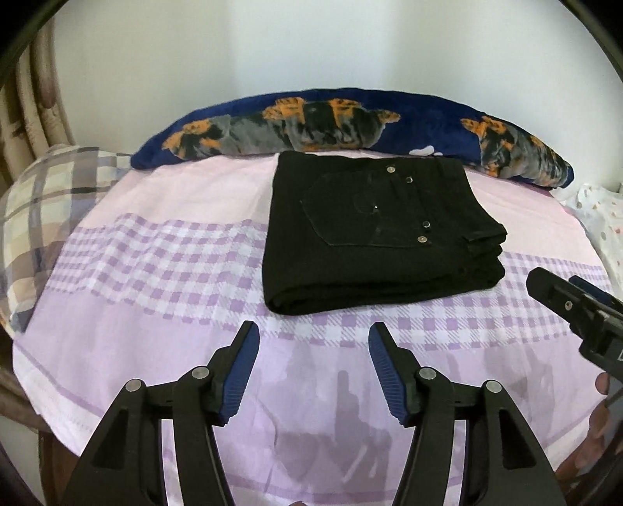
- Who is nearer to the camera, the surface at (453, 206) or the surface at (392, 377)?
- The surface at (392, 377).
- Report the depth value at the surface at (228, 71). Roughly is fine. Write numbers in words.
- Fifteen inches.
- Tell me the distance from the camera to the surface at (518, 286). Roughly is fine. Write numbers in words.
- Nine inches.
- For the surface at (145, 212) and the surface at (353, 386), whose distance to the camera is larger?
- The surface at (145, 212).
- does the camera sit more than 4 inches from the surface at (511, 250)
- Yes.
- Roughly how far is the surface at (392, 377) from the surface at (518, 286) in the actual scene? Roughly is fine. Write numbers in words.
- Eleven inches.
